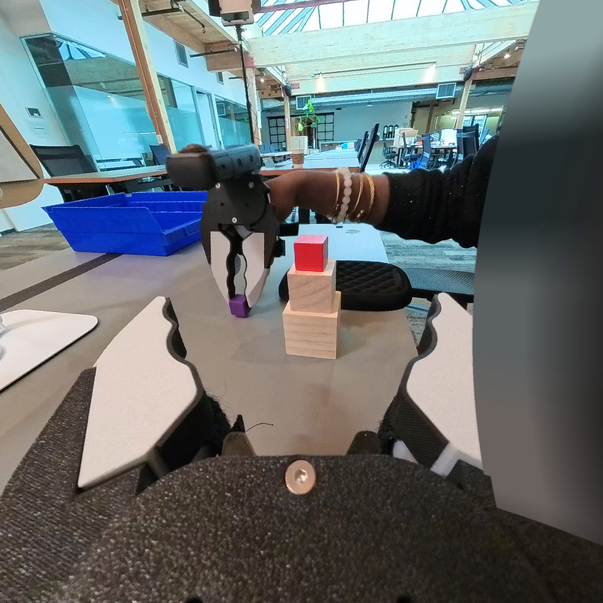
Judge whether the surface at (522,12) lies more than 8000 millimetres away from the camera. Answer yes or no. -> No.
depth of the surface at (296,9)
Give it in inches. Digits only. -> 186.4
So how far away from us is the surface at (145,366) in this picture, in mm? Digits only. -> 80
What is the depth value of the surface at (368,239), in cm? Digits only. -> 56.9
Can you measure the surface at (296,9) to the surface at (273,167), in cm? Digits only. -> 530.1
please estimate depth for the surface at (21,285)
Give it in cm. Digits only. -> 44.1
